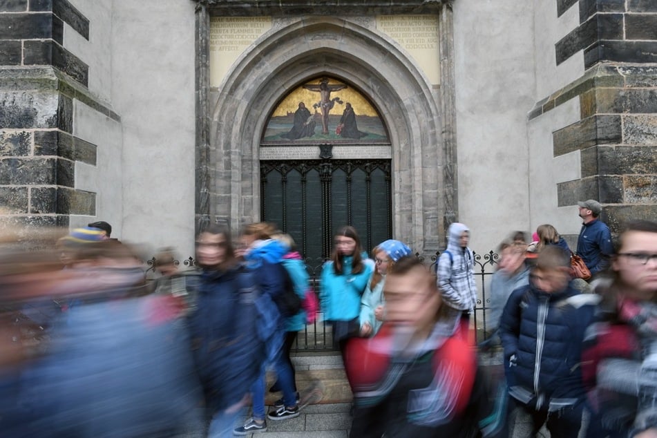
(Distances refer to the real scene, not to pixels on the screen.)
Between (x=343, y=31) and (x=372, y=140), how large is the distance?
176cm

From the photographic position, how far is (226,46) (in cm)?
750

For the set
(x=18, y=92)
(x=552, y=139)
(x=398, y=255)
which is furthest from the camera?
(x=552, y=139)

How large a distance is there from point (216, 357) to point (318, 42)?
6272 mm

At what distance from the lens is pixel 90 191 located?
20.7ft

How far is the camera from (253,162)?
7777 millimetres

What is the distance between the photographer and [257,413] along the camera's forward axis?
363cm

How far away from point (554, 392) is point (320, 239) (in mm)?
5806

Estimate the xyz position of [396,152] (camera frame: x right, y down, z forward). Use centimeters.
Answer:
(110, -107, 789)

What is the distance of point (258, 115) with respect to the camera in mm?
7766

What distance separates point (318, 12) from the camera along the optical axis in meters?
7.38

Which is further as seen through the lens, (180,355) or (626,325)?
(180,355)

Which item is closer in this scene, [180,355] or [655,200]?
[180,355]

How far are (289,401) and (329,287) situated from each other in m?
1.03

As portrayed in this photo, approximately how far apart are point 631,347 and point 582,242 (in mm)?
4044

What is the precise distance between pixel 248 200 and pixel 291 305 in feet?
14.6

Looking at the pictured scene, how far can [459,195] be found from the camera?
290 inches

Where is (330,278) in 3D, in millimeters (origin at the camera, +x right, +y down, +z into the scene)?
(15, 434, 3564)

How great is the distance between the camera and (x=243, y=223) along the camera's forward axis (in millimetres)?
7539

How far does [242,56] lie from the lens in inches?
291

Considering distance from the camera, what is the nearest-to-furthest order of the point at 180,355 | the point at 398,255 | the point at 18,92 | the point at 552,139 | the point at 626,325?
the point at 626,325 < the point at 180,355 < the point at 398,255 < the point at 18,92 < the point at 552,139

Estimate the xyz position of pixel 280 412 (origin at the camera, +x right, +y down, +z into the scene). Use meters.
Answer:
(-0.38, 1.53, 3.88)

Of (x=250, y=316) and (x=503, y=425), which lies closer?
(x=503, y=425)
